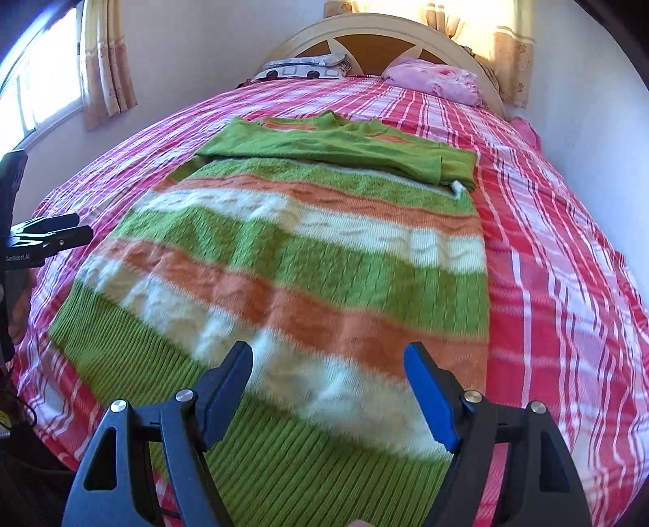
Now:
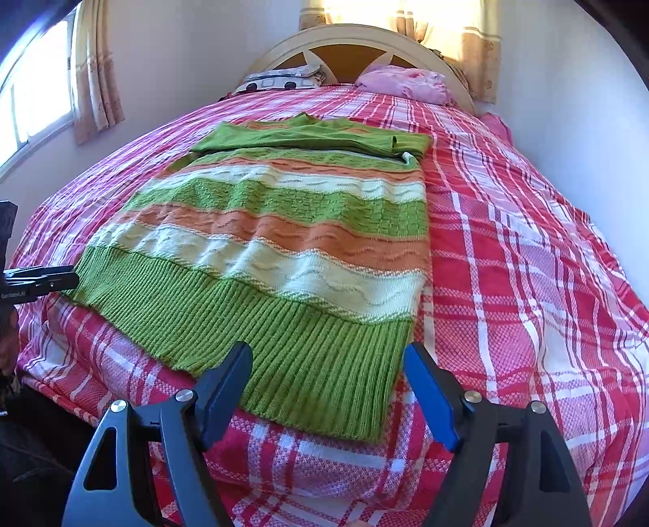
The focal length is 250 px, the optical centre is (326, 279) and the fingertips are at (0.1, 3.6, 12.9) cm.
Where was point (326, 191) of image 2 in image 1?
[365, 249]
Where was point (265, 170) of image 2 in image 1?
[282, 205]
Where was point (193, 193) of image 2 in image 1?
[190, 230]
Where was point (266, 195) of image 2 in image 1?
[284, 248]
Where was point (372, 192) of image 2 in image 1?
[424, 254]
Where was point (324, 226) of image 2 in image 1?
[364, 320]
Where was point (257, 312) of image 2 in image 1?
[277, 439]
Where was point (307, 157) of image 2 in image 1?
[337, 181]
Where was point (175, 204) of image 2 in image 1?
[168, 246]
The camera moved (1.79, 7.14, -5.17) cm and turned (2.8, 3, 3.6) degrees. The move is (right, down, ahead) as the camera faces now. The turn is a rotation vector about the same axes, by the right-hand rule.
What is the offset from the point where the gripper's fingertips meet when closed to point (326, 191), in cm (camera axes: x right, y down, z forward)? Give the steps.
Match in image 1: (365, 249)
Lens distortion: small
Corrected for the turn = (365, 249) rotated by (-2.8, -3, -3.6) degrees = (350, 260)
Shift in y = 260 - 191 = 69 px
Pixels from centre = 260 - 279 = -19 px
Depth = (focal length * move down - pixels from centre * move ahead) / shift = (250 * 7.14 - (-19) * (-5.17)) / 69 = (1785 - 98.23) / 69 = 1686.77 / 69 = 24.4 cm
Right of the camera: about 0.0 cm
Down from the camera: about -8.9 cm
Offset = (right, down, depth) - fingertips = (0.0, -8.9, 24.4) - (0.1, 3.6, 12.9) = (-0.1, -12.5, 11.5) cm
Between the fingers? no
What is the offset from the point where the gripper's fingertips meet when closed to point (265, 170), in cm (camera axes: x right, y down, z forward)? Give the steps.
Match in image 1: (282, 205)
Lens distortion: too large to triangulate
Depth by eye: about 25.4 cm
Right of the camera: about -6.9 cm
Down from the camera: about -12.1 cm
Offset = (right, down, depth) - fingertips = (-6.9, -12.1, 25.4) - (0.1, 3.6, 12.9) = (-7.0, -15.7, 12.5) cm
Between the fingers? no
